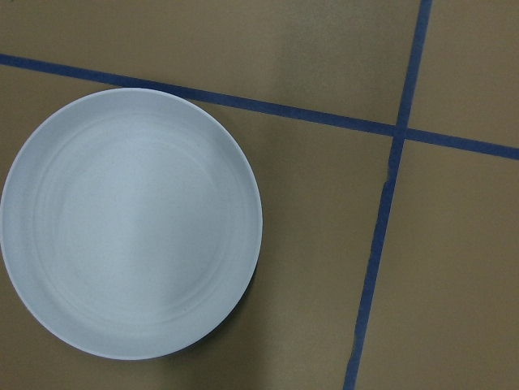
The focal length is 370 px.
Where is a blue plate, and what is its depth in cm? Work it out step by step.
Location: (130, 223)
Opposite edges: (131, 88), (131, 359)
Span in the image = 359 − 88 = 271 px
Physical span ≈ 22.7 cm
Distance = focal length × physical span ÷ span in the image = 370 × 22.7 ÷ 271 = 31.0 cm
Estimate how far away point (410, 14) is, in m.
0.332
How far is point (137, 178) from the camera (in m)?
0.337
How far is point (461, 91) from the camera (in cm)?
32.9
